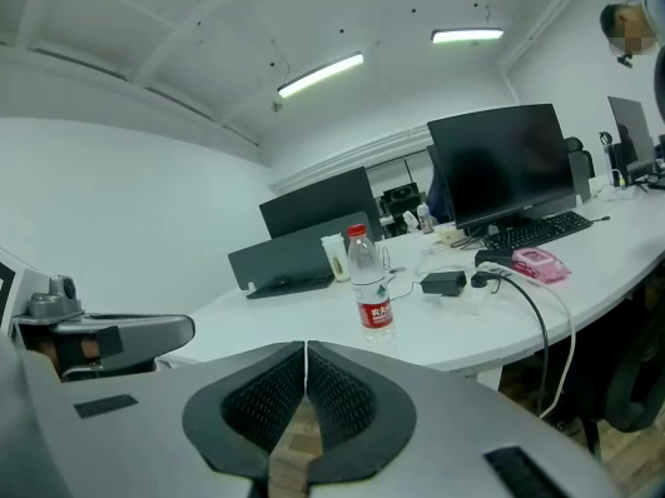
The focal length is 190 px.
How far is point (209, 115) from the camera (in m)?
2.36
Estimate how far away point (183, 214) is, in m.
1.70
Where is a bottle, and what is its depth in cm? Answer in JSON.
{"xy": [366, 265], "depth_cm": 32.0}
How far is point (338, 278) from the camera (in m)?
0.76
